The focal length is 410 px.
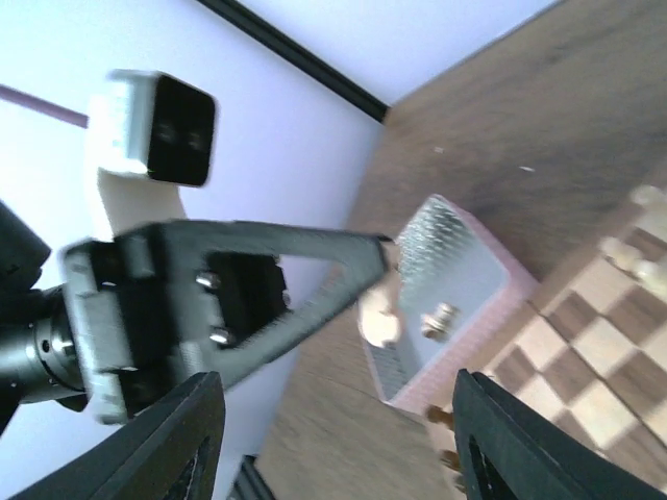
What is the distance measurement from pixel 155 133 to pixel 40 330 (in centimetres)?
10.5

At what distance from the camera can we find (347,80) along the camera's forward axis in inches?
32.71

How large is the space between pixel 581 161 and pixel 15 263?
42.2 centimetres

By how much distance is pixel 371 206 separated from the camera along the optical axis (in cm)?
69.8

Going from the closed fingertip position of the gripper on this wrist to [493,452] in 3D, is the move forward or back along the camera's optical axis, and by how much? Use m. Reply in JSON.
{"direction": "back", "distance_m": 0.022}

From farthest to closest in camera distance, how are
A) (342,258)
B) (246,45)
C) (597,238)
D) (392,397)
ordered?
1. (246,45)
2. (392,397)
3. (597,238)
4. (342,258)

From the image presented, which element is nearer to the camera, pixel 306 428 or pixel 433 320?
pixel 433 320

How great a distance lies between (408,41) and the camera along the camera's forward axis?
685 mm

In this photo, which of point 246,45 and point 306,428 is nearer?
point 306,428

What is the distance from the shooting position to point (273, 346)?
144mm

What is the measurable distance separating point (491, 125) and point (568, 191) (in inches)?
6.90

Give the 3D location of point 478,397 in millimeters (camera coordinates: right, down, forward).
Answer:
(29, 29, 79)

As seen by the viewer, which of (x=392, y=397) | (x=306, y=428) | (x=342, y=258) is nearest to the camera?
(x=342, y=258)

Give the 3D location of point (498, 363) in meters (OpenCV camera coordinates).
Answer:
(0.134, 0.091, 0.325)

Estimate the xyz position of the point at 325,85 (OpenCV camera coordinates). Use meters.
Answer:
(-0.012, -0.337, 0.833)

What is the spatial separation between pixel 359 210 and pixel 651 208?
0.512 metres

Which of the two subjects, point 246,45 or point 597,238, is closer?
point 597,238

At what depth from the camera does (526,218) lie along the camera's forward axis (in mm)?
396

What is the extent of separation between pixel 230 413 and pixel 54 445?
263 millimetres

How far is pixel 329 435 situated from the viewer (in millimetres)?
523

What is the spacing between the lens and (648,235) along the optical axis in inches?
10.49

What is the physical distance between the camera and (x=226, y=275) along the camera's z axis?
15.2cm

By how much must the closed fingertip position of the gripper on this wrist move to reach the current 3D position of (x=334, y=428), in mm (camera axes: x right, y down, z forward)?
(2, 195, 426)

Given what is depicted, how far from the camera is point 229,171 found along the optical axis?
74.0 centimetres

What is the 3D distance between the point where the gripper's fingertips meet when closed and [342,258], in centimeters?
5.6

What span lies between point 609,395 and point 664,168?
160mm

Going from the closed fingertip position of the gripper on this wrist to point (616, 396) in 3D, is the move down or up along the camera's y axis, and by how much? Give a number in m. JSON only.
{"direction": "down", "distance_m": 0.054}
